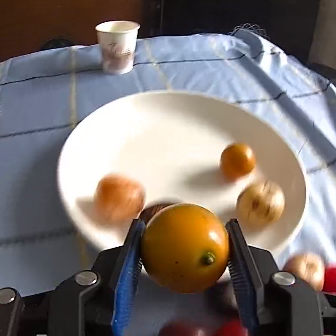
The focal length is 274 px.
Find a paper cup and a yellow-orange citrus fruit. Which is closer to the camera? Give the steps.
Paper cup: at (117, 44), depth ≈ 41.6 cm
Yellow-orange citrus fruit: at (184, 253), depth ≈ 9.4 cm
Comparison: 9.4 < 41.6
Answer: yellow-orange citrus fruit
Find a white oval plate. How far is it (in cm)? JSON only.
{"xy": [169, 129], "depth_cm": 34.8}
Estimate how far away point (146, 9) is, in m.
1.13
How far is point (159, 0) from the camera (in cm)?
112.7
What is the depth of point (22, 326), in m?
0.06
